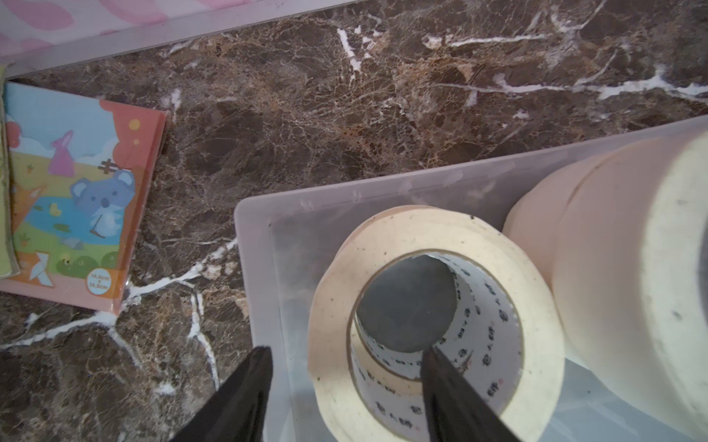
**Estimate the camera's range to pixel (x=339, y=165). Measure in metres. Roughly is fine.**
0.20 metres.

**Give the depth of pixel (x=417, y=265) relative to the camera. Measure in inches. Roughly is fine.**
7 inches.

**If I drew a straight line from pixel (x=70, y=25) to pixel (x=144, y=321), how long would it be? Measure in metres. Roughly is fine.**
0.24 metres.

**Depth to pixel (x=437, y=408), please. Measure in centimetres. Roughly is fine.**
8 centimetres.

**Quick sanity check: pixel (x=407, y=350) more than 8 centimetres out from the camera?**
Yes.

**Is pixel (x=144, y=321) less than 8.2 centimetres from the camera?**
No.

